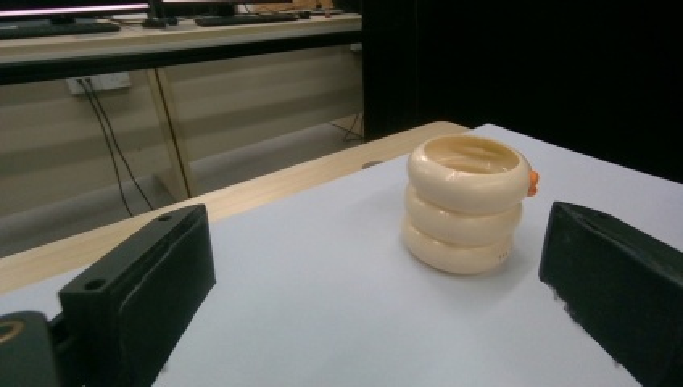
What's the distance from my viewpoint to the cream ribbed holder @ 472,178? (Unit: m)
Looks like 0.262 m.
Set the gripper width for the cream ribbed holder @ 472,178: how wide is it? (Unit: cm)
Looks like 9.6 cm.
